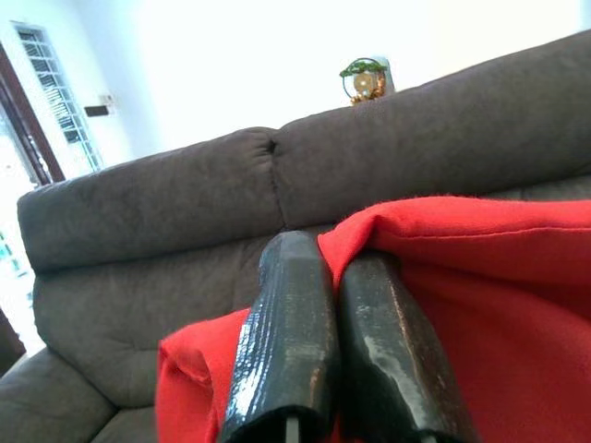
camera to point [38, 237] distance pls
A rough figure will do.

86 cm.

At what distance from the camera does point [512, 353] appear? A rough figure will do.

9 cm.

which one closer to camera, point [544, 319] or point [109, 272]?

Point [544, 319].

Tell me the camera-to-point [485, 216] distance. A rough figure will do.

8 cm.

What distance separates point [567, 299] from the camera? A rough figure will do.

9 cm.

